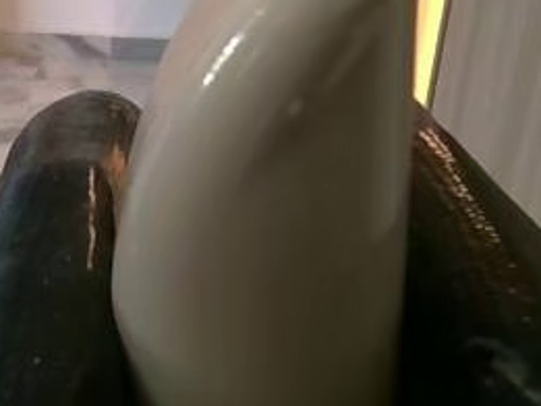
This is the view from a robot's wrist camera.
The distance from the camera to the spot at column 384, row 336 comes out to 64 millimeters.
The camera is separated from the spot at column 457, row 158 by 76 millimeters.
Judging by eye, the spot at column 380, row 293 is 63 millimeters from the camera.
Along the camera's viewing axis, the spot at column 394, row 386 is 66 millimeters out.
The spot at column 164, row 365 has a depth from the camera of 60 millimeters.
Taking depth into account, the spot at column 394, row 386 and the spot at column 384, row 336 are 4 millimeters apart.
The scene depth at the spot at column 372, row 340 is 63 millimeters.
